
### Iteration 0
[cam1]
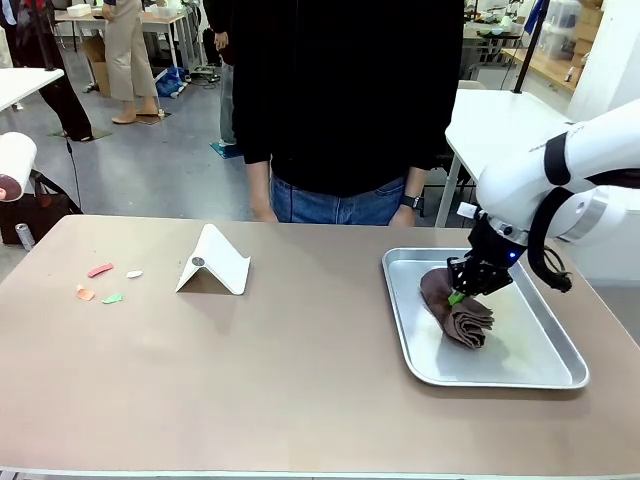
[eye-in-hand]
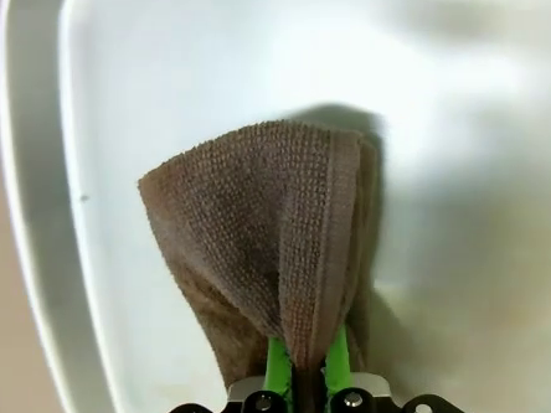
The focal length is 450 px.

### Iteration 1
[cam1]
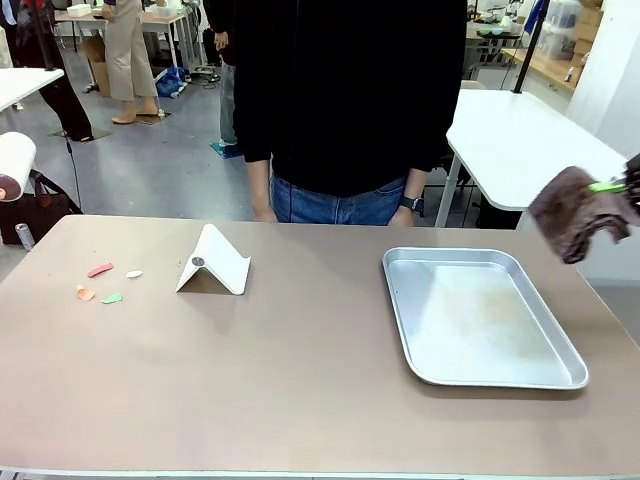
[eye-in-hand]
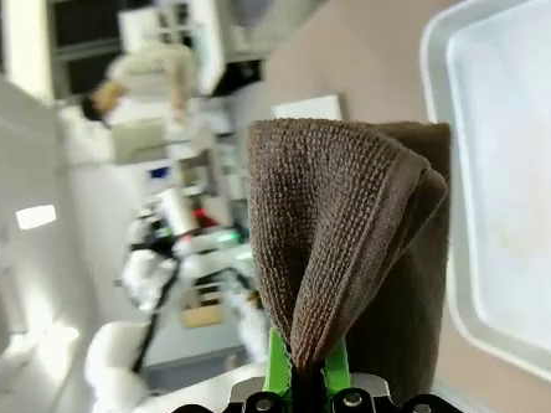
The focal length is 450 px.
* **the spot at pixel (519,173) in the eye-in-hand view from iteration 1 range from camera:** 15.3 inches
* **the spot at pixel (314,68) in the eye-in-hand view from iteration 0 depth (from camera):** 5.6 inches
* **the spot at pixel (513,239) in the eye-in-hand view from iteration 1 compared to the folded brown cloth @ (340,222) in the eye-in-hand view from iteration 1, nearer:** the folded brown cloth @ (340,222) in the eye-in-hand view from iteration 1
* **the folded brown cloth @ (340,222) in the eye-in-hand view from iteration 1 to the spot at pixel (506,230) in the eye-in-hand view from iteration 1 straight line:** 14.7 inches
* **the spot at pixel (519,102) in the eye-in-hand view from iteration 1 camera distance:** 14.7 inches
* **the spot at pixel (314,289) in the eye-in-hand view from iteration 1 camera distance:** 4.7 inches
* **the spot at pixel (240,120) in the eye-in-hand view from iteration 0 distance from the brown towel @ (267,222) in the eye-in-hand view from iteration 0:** 1.8 inches
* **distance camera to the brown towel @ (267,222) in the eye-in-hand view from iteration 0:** 5.0 inches
